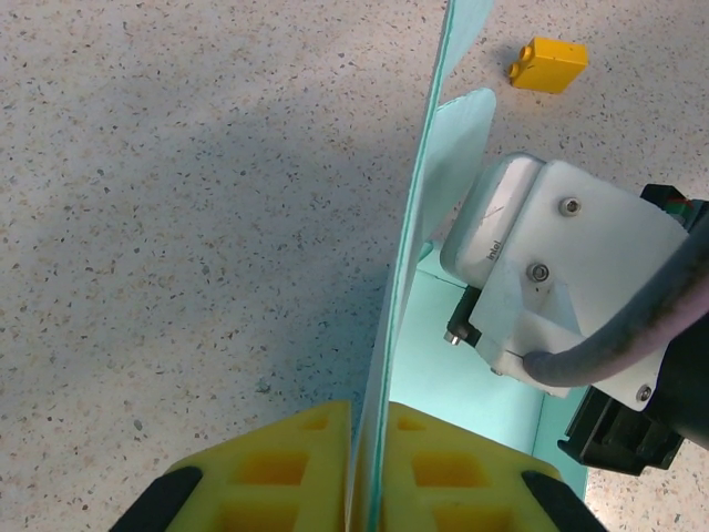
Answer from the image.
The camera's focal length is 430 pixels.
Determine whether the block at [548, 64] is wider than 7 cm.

No

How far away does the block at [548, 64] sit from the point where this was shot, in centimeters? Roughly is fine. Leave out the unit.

29

